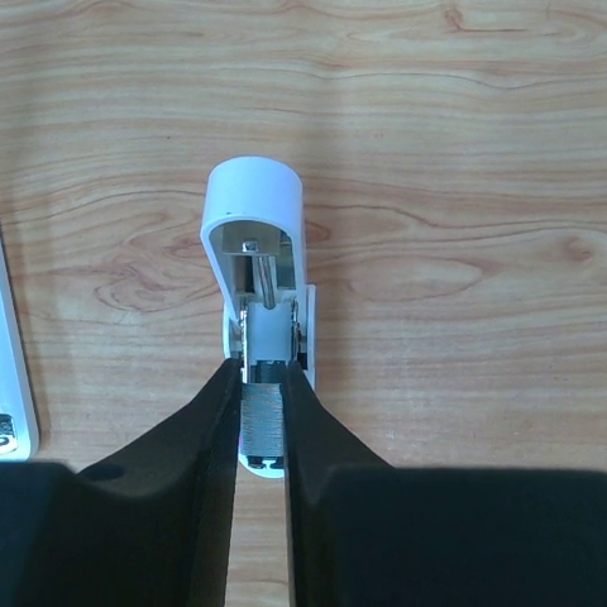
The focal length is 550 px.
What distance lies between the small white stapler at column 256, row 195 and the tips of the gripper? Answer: ~5.4 cm
